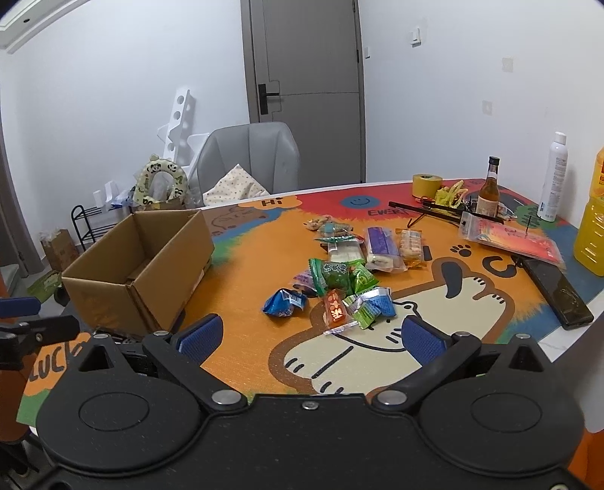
Depth comparison between the table located at [242, 279] and the grey chair located at [249, 158]: which is farther?
The grey chair
Judging from the image, how far is the table located at [242, 279] from the grey chair located at [249, 158]?
~96.9 centimetres
how far away is pixel [210, 125] from the camera in this shot
~188.8 centimetres
Of pixel [385, 351] and pixel [478, 297], which lies nearer to the camera?
Pixel [385, 351]
Estimate the camera's range to pixel [150, 215].
~44.6 centimetres
Estimate how far from the lens pixel [233, 12] is.
~147.9 centimetres
Would you say pixel [296, 288] is behind pixel [113, 88], depth-wise, from the camera's view? Yes or no?
No
